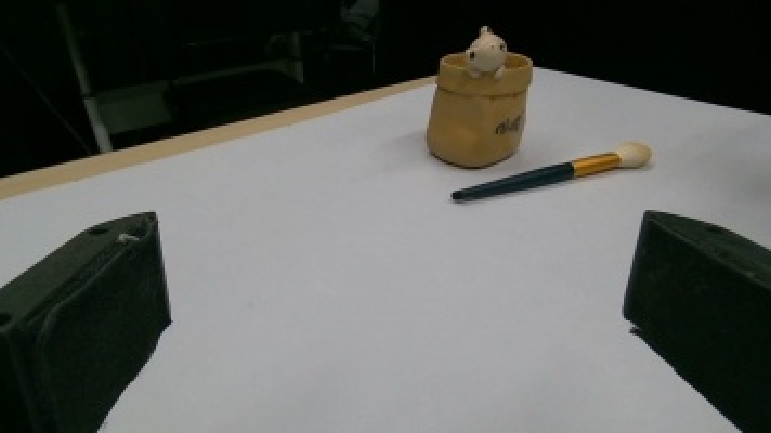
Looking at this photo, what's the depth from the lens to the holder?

362 mm

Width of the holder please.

73 mm

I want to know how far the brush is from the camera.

358 mm

